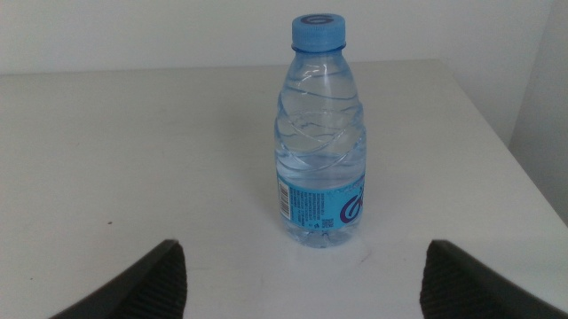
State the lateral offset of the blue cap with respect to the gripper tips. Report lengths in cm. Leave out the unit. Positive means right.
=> +1.2
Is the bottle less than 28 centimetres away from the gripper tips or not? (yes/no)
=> Yes
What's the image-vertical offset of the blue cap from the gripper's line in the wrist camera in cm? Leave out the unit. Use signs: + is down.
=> -6.1
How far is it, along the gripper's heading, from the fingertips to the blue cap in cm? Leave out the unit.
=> 13.3
